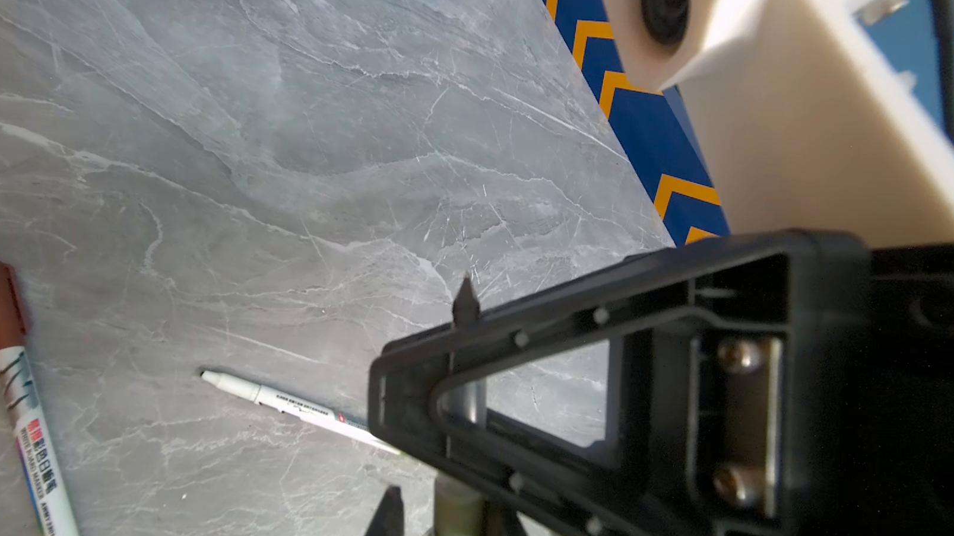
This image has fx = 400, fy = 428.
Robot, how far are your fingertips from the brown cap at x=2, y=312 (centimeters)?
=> Approximately 21.8 centimeters.
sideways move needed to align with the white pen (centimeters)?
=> Estimate: 10.2 centimeters left.
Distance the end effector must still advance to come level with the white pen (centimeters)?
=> Still 11.0 centimeters.
